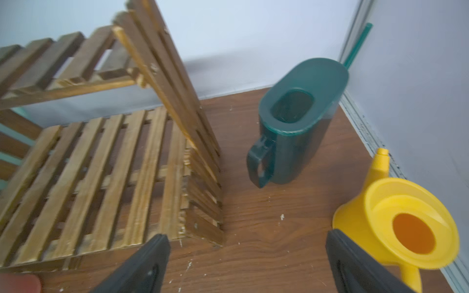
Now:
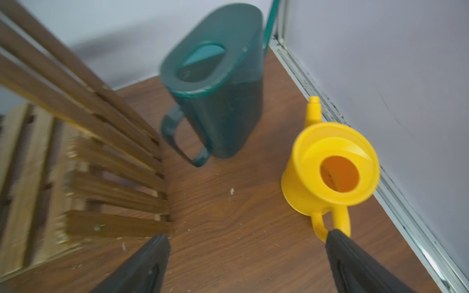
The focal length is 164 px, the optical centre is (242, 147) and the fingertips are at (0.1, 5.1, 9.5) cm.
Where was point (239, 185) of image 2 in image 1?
[290, 213]
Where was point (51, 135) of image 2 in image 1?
[162, 140]
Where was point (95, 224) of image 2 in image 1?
[195, 223]
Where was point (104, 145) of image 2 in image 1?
[198, 156]
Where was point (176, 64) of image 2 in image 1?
[271, 103]
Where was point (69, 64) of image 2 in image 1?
[188, 89]
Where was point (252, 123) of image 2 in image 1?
[309, 157]
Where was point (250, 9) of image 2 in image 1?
[338, 67]
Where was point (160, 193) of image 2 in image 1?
[218, 202]
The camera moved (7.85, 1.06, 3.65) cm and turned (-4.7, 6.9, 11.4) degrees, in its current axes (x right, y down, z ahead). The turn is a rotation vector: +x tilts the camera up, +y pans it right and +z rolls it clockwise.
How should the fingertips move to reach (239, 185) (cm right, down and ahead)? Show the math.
Same point in image 1: (290, 213)
Lens distortion: small
Corrected for the turn = (290, 213) rotated by (4.7, -6.9, -11.4) degrees = (278, 188)
Disparity in x = 278 − 239 = 39 px
Pixels from centre = 278 − 242 = 36 px
Depth = (focal length × move right − pixels from centre × move ahead) / disparity = (164 × 7.85 − 36 × 3.65) / 39 = (1287.4 − 131.4) / 39 = 1156 / 39 = 29.6 cm
Right of the camera ≈ -0.5 cm
Down from the camera ≈ 6.5 cm
From the fingertips = (right, down, depth) − fingertips = (-0.5, 6.5, 29.6) − (0.1, 5.1, 9.5) = (-0.6, 1.4, 20.1) cm
Between the fingers? no
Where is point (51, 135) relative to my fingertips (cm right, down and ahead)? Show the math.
Same point in image 1: (162, 140)
Lens distortion: small
Corrected for the turn = (162, 140) rotated by (4.7, -6.9, -11.4) degrees = (135, 145)
Disparity in x = 135 − 51 = 84 px
Pixels from centre = 135 − 242 = -107 px
Depth = (focal length × move right − pixels from centre × move ahead) / disparity = (164 × 7.85 − (-107) × 3.65) / 84 = (1287.4 − (-390.55)) / 84 = 1677.95 / 84 = 20.0 cm
Right of the camera = (x − centre x) × depth / focal length = (51 − 242) × 20.0 / 164 = -23.3 cm
Down from the camera = (y − centre y) × depth / focal length = (135 − 147) × 20.0 / 164 = -1.5 cm
From the fingertips = (right, down, depth) − fingertips = (-23.3, -1.5, 20.0) − (0.1, 5.1, 9.5) = (-23.4, -6.6, 10.5) cm
Between the fingers? no
